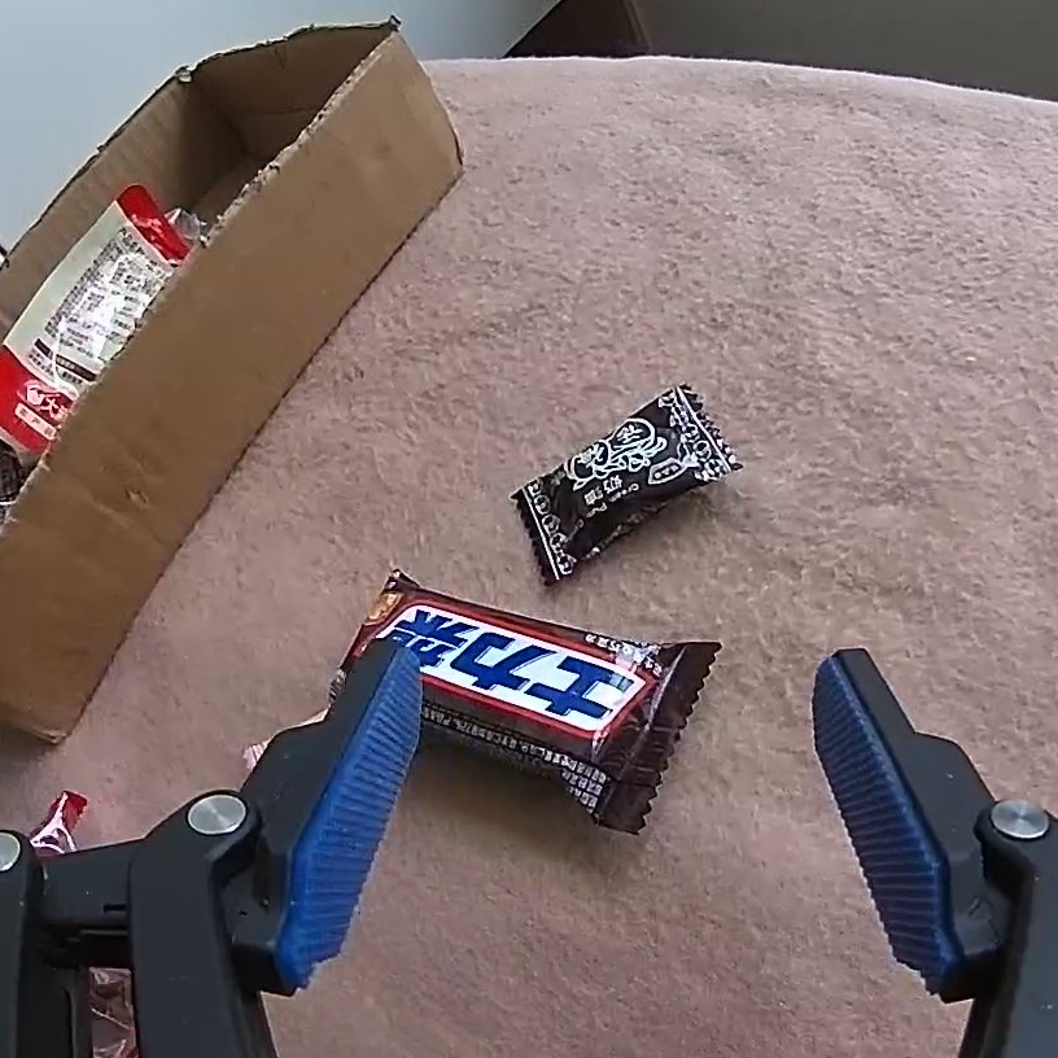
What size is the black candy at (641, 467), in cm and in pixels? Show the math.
Actual size ≈ 5.0 cm
Endpoints: (529, 539), (713, 422)
Size in pixels = √((713 - 529)² + (539 - 422)²) = 218 px
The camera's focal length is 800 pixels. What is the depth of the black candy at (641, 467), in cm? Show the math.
Distance = focal length · actual size / size in pixels = 800 · 5.0 / 218 = 18.3 cm
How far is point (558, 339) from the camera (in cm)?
21.8
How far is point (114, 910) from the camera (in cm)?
6.1
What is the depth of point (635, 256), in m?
0.226
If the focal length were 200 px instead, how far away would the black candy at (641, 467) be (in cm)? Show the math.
Distance = focal length · actual size / size in pixels = 200 · 5.0 / 218 = 4.6 cm
